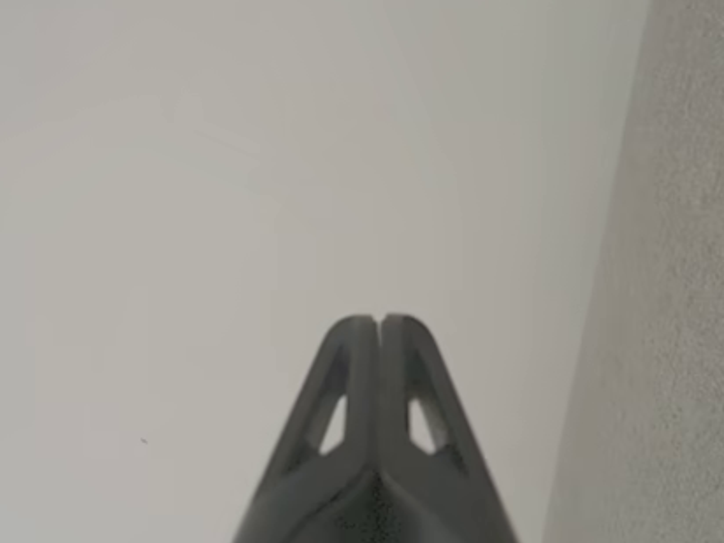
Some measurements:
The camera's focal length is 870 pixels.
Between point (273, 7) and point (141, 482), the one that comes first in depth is point (273, 7).
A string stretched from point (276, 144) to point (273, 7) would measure 3.5 inches.
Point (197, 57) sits 21.5 inches from the camera.
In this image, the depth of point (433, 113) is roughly 22.0 inches.
